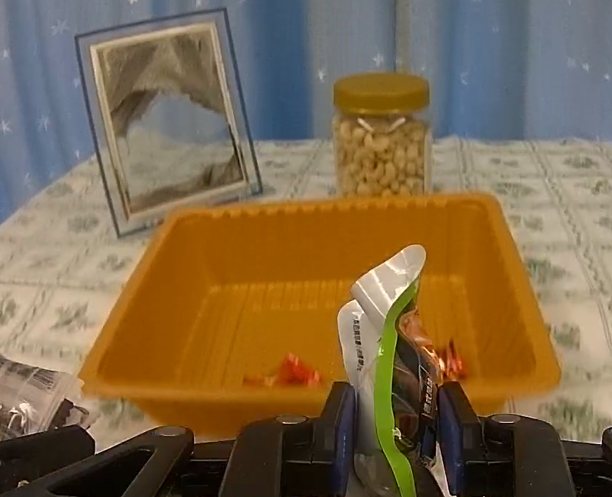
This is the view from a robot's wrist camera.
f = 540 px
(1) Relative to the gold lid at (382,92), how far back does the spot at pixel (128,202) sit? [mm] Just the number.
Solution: 73
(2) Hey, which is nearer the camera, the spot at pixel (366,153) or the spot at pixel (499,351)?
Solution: spot at pixel (499,351)
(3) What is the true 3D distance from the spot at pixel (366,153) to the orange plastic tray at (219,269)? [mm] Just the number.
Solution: 172
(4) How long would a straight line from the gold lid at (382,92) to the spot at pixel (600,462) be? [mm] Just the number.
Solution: 445
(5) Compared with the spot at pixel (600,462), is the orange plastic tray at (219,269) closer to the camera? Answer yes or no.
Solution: no
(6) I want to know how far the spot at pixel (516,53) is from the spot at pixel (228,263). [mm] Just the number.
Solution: 556
